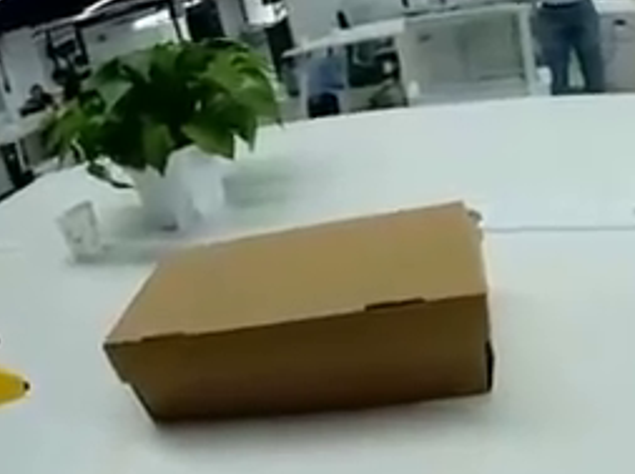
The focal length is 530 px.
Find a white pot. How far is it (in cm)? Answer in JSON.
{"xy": [179, 194], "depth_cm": 80.9}
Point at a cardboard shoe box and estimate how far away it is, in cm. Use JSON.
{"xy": [362, 312], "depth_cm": 35.3}
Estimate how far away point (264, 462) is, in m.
0.37
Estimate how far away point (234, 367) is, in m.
0.39
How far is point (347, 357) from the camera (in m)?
0.37
